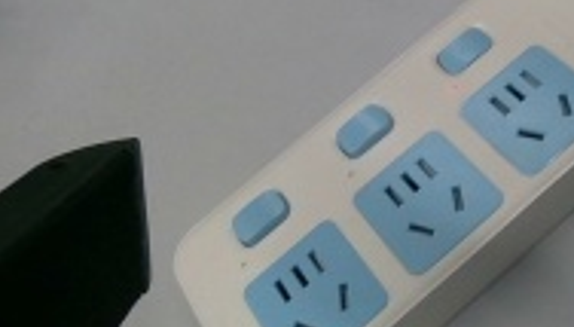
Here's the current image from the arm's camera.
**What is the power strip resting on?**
A plain grey surface.

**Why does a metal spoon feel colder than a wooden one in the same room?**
Metal conducts heat away from your hand faster than wood does, so it feels colder even at the same temperature.

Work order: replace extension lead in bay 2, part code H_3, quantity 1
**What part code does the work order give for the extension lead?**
H_3

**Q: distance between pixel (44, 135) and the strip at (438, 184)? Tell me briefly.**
Approximately 20.3 cm.

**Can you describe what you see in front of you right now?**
I see a white power strip with light blue socket panels and light blue switches, lying at an angle on a plain grey surface. A dark, blocky shape, probably part of my gripper, comes in from the lower left. The picture is slightly blurry.

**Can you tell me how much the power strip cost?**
I can't tell what it cost just from looking at it.

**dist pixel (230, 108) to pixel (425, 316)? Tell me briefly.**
Close to 13.0 cm.

